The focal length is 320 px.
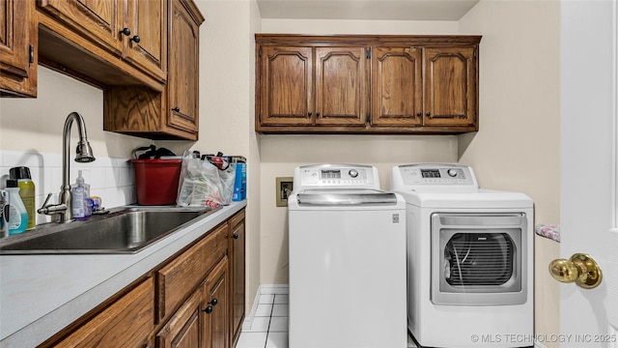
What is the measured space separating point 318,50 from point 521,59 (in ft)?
4.40

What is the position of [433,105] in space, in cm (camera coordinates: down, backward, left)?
(-52, -247, -95)

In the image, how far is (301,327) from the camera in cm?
181

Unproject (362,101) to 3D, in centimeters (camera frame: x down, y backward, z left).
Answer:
(-55, -245, -40)

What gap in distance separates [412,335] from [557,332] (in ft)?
2.47

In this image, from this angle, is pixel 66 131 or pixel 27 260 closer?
pixel 27 260

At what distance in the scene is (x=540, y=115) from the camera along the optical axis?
1863 mm

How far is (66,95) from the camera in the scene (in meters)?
1.39

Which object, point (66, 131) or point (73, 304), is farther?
point (66, 131)

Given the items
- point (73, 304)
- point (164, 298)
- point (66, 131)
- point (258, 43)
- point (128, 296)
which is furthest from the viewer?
point (258, 43)

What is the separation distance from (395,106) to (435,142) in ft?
1.90

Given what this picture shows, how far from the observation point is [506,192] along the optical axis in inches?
78.0

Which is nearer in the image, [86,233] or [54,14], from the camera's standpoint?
[54,14]

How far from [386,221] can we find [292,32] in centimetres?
179

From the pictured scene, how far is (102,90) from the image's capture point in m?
1.66

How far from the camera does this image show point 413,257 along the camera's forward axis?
6.39 feet

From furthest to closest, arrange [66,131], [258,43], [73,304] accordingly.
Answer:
[258,43] → [66,131] → [73,304]

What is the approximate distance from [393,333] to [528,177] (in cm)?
121

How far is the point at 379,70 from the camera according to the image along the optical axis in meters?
2.45

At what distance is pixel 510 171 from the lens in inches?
83.2

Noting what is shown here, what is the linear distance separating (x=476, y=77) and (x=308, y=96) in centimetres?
129

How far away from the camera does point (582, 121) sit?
586mm

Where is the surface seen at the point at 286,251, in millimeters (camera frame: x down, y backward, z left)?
(653, -2723, 191)
